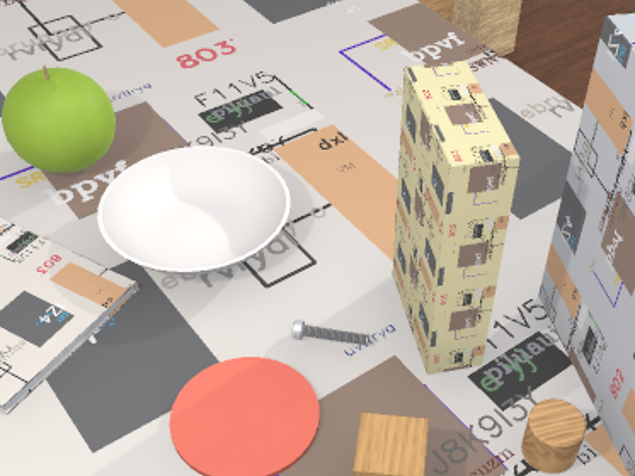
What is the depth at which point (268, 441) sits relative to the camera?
509 mm

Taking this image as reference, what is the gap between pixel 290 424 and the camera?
0.517m

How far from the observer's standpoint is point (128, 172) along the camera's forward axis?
65.5 centimetres

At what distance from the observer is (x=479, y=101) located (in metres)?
0.467

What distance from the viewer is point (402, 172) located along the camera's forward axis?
534 millimetres

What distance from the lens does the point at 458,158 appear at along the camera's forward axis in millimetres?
431

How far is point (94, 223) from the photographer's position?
25.84 inches

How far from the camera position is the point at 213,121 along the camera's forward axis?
0.746m

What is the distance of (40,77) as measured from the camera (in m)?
0.662
